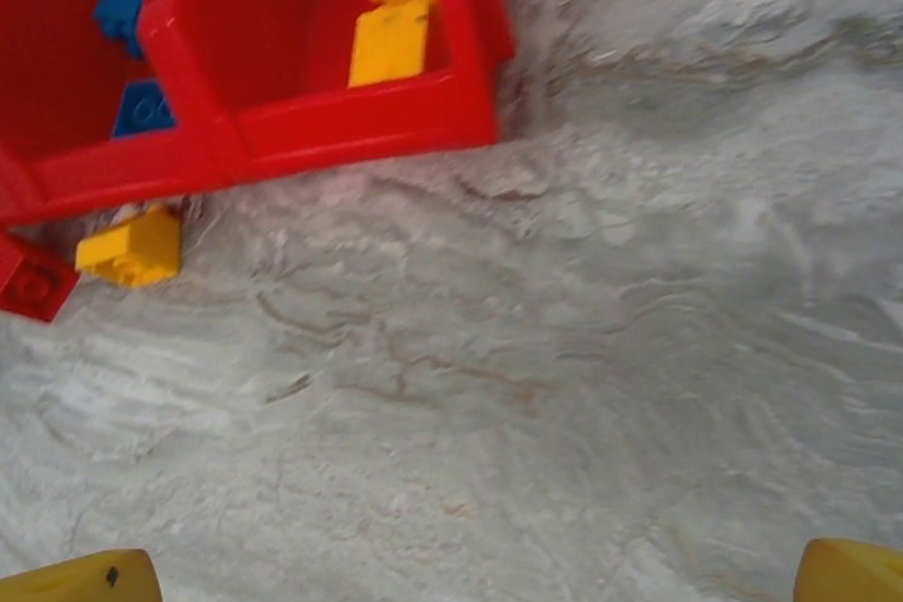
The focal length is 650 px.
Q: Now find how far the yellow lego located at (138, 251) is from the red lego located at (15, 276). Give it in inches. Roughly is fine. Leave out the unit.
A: 3
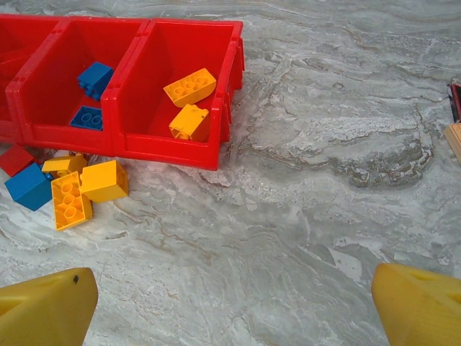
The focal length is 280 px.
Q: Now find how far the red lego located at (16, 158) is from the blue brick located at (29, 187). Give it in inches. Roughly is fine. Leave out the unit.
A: 2
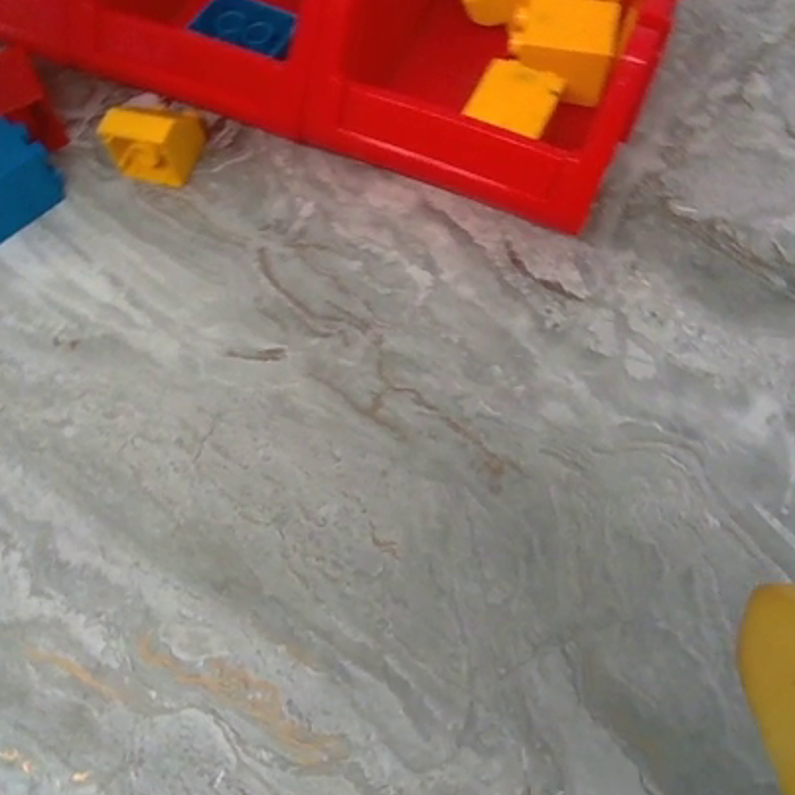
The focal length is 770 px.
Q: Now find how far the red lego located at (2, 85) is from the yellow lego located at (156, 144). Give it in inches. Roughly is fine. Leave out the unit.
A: 3
